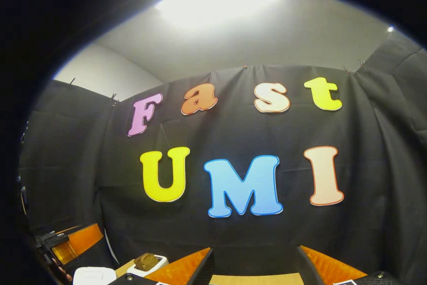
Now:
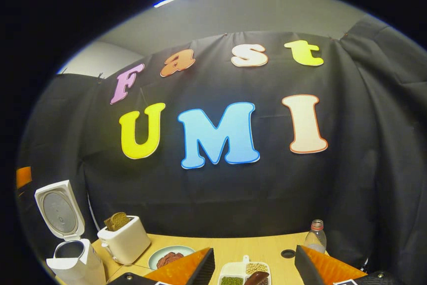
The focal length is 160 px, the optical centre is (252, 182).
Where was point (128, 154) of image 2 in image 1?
[151, 196]
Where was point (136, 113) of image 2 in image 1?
[159, 154]
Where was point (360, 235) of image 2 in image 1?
[367, 268]
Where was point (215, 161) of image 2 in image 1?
[241, 212]
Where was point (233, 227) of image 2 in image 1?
[256, 268]
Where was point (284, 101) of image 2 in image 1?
[305, 153]
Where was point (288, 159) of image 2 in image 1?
[308, 210]
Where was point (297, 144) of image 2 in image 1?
[316, 197]
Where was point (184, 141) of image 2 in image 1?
[210, 191]
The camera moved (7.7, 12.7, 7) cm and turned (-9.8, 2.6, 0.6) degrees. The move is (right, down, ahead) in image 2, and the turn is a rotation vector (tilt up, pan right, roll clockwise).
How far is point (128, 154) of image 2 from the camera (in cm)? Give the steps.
Same point in image 1: (151, 196)
Lens distortion: too large to triangulate
Depth ≈ 62.2 cm
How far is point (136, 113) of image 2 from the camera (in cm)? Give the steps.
Same point in image 1: (159, 154)
Lens distortion: too large to triangulate
Depth ≈ 58.9 cm
